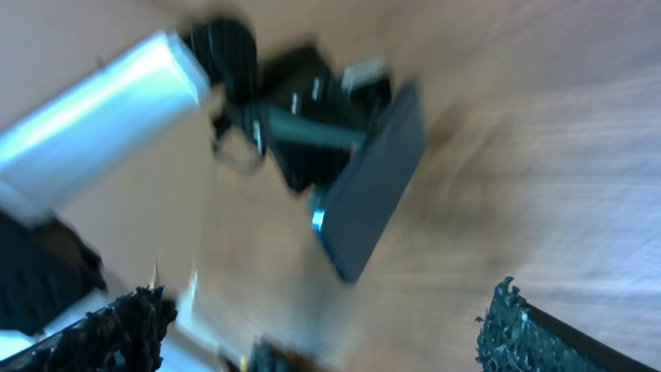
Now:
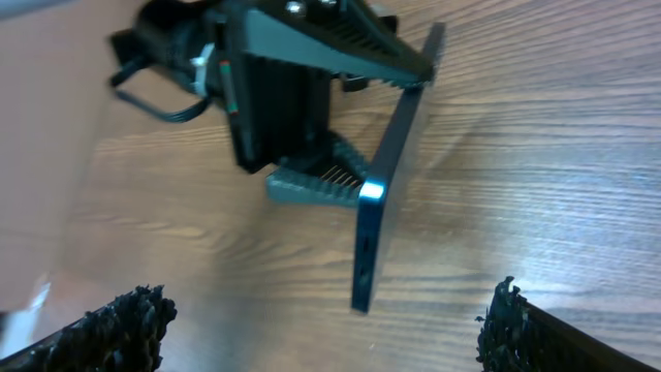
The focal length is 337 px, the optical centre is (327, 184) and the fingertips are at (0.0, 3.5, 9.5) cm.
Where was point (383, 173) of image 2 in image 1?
[326, 206]
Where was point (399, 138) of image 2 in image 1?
[344, 179]
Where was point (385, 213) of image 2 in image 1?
[337, 233]
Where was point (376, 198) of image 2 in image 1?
[319, 226]
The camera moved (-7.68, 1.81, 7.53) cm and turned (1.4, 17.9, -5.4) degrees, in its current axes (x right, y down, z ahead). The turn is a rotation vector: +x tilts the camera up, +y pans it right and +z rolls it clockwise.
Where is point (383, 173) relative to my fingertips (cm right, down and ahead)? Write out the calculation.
Match in image 1: (326, 206)
Lens distortion: small
Without the rotation = (326, 206) rotated by (-1.4, -17.9, 5.4) degrees = (214, 210)
Parallax in x = 214 - 383 = -169 px
Pixels from centre = 214 - 327 = -113 px
Depth = (focal length * move right - pixels from centre * move ahead) / parallax = (337 * (-7.68) - (-113) * 7.53) / (-169) = (-2588.16 - (-850.89)) / (-169) = -1737.27 / (-169) = 10.3 cm
Right of the camera = (x - centre x) * depth / focal length = (383 - 327) * 10.3 / 337 = 1.7 cm
Down from the camera = (y - centre y) * depth / focal length = (173 - 184) * 10.3 / 337 = -0.3 cm
From the fingertips = (right, down, depth) - fingertips = (1.7, -0.3, 10.3) - (0.0, 3.5, 9.5) = (1.7, -3.8, 0.8) cm
Would the fingertips close on that exact spot? no
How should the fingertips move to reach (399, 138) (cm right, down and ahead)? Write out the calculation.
Match in image 1: (344, 179)
Lens distortion: small
Without the rotation = (344, 179) rotated by (-1.4, -17.9, 5.4) degrees = (237, 184)
Parallax in x = 237 - 399 = -162 px
Pixels from centre = 237 - 327 = -90 px
Depth = (focal length * move right - pixels from centre * move ahead) / parallax = (337 * (-7.68) - (-90) * 7.53) / (-162) = (-2588.16 - (-677.7)) / (-162) = -1910.46 / (-162) = 11.8 cm
Right of the camera = (x - centre x) * depth / focal length = (399 - 327) * 11.8 / 337 = 2.5 cm
Down from the camera = (y - centre y) * depth / focal length = (138 - 184) * 11.8 / 337 = -1.6 cm
From the fingertips = (right, down, depth) - fingertips = (2.5, -1.6, 11.8) - (0.0, 3.5, 9.5) = (2.5, -5.1, 2.3) cm
Would the fingertips close on that exact spot? no
